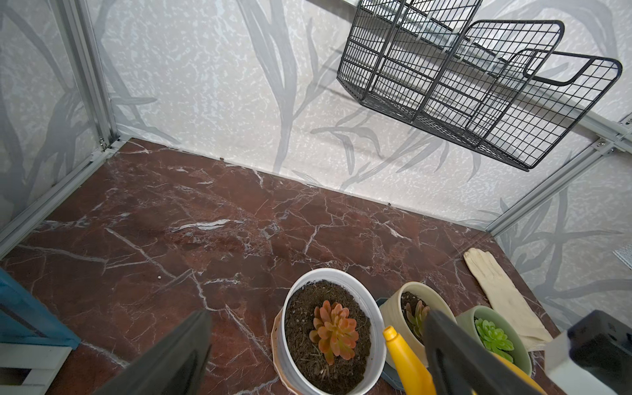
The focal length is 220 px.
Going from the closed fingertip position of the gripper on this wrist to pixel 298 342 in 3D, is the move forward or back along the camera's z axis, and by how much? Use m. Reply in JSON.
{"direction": "forward", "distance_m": 0.157}

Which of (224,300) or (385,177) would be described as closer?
(224,300)

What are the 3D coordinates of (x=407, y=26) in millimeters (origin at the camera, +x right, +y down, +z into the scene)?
(164, -282, 392)

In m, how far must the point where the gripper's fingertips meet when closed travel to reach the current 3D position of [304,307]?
0.206

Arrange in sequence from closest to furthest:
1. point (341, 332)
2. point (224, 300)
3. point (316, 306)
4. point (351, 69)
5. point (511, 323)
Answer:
point (341, 332), point (316, 306), point (224, 300), point (351, 69), point (511, 323)

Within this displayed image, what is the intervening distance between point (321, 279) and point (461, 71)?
1.588ft

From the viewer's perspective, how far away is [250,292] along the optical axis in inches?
14.42

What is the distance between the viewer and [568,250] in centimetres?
63.0

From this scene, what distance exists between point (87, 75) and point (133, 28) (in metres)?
0.124

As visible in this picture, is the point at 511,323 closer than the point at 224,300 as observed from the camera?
No

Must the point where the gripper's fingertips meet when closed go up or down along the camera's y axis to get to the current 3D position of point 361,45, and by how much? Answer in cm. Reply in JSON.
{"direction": "up", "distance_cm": 30.7}

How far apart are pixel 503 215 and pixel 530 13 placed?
59.6cm

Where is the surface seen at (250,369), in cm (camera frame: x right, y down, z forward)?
(-8.7, 21.9, 29.9)

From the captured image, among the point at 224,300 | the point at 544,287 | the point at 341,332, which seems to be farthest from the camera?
the point at 544,287

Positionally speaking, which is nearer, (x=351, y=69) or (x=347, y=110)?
(x=351, y=69)

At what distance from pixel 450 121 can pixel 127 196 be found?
68.6 centimetres

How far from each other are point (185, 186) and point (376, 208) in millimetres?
487

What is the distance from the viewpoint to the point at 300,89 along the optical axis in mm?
485

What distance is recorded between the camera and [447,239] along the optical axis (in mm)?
666

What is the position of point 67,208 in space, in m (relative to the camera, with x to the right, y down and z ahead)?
(-0.396, 0.018, 0.353)

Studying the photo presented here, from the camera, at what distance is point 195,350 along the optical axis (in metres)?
0.085

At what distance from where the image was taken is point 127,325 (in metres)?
0.286

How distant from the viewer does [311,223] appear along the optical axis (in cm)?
51.5

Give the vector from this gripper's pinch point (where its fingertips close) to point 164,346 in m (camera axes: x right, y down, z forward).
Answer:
(-0.049, -0.005, -0.023)

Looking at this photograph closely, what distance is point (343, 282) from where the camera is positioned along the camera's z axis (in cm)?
31.2

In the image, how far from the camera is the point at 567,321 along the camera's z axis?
606 millimetres

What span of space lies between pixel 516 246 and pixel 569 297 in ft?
0.571
